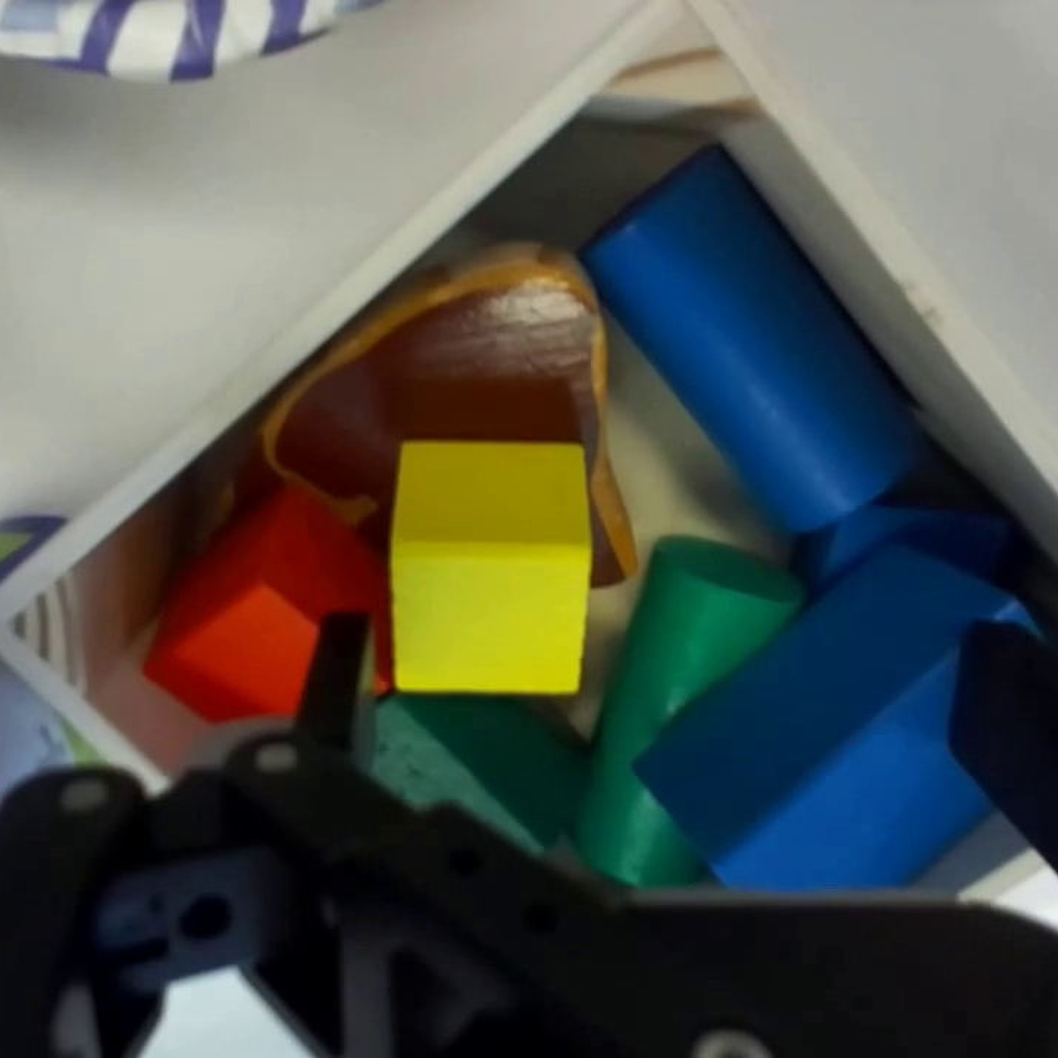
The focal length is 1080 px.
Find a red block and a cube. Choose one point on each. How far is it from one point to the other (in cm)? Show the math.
Red block: pixel (268, 603), depth ≈ 17.0 cm
Cube: pixel (491, 566), depth ≈ 16.1 cm
Offset across the image ≈ 3.6 cm
Depth offset = 17.0 - 16.1 = 0.9 cm
Total distance = √(offset across the image² + depth offset²) = √(3.6² + 0.9²) = 3.7 cm
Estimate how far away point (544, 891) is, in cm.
8.8
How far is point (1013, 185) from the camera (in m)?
0.191
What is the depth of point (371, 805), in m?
0.105
